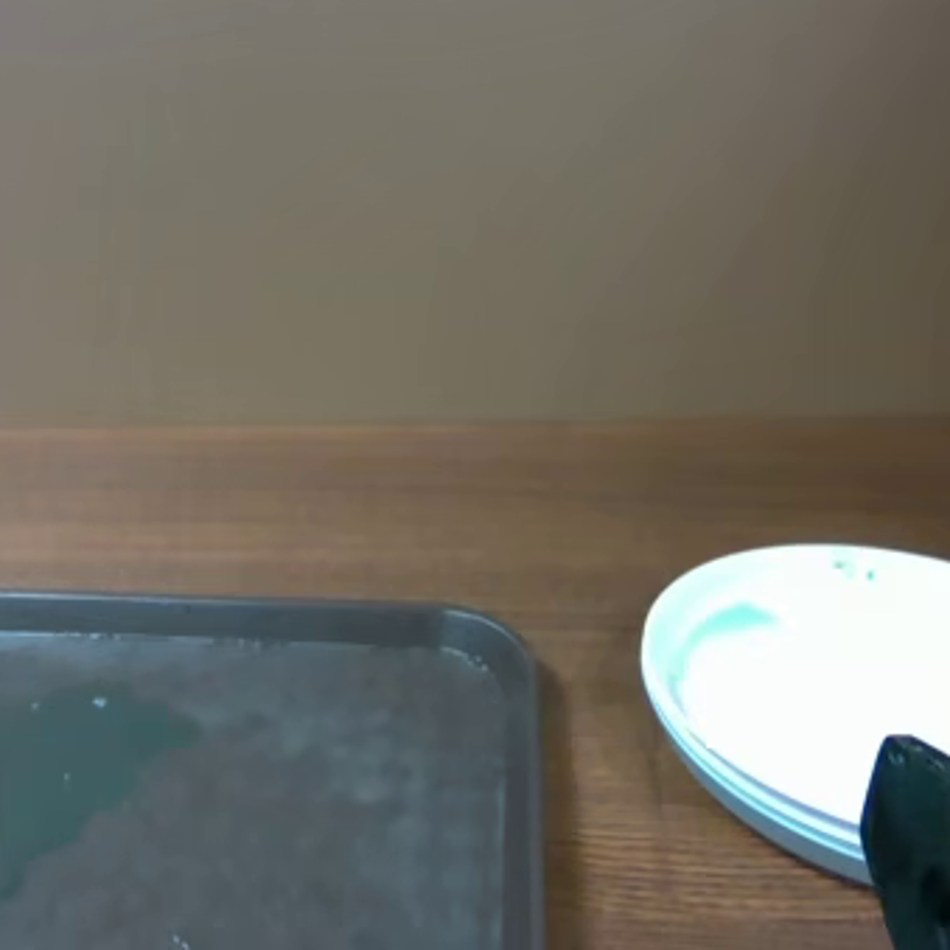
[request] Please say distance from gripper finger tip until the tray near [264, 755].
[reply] 27.6cm.
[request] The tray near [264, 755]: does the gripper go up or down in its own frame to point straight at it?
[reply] Down.
